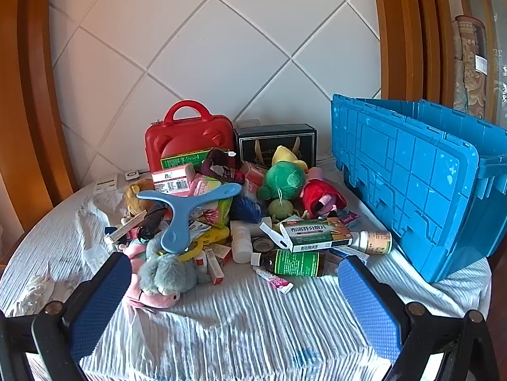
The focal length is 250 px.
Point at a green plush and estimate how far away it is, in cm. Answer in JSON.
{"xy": [284, 180], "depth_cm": 63.4}
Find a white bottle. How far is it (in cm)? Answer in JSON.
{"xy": [241, 237], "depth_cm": 53.5}
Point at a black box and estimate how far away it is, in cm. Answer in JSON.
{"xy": [265, 136], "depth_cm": 79.6}
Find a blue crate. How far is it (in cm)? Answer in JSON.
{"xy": [435, 171], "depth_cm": 30.5}
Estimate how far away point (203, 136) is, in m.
0.768
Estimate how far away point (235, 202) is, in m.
0.604
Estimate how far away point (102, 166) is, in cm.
104.2
